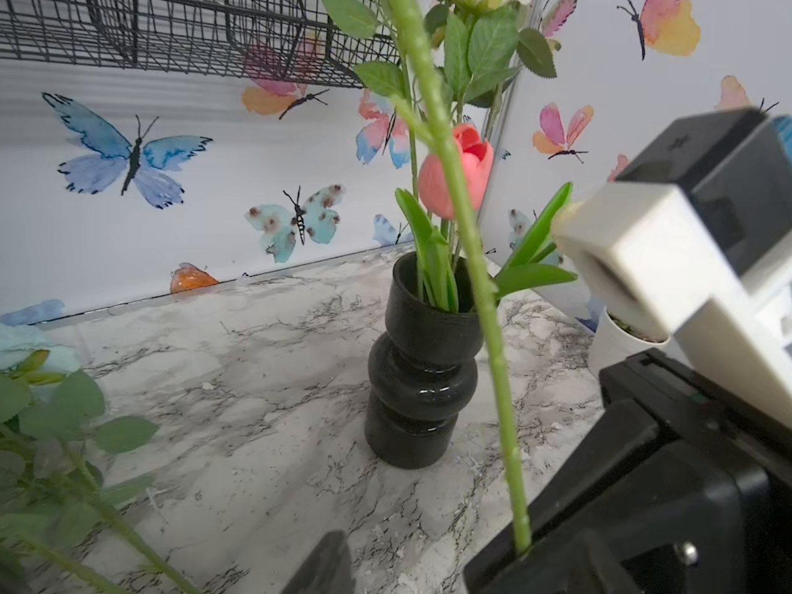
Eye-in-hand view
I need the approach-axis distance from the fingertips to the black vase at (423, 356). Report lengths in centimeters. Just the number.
22.4
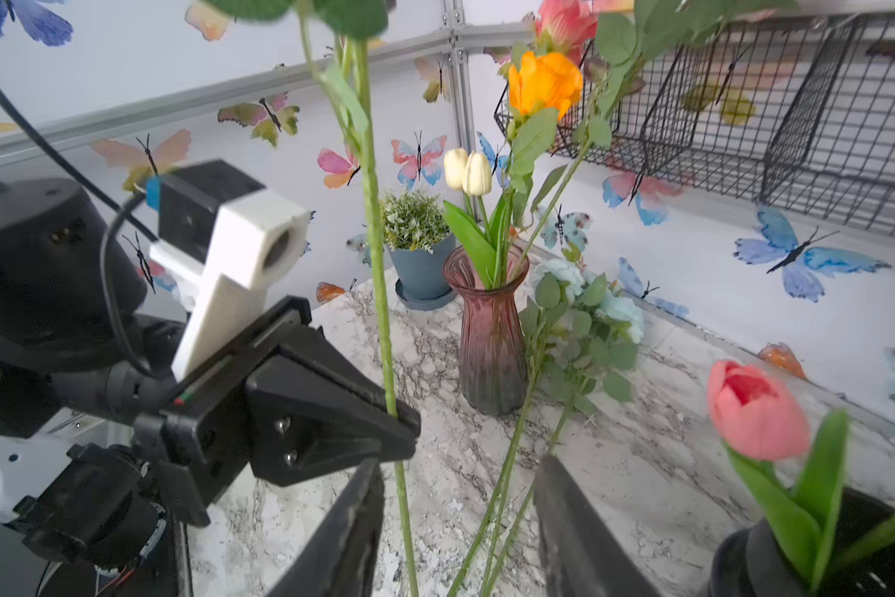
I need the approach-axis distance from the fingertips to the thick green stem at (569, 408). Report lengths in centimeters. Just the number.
29.6
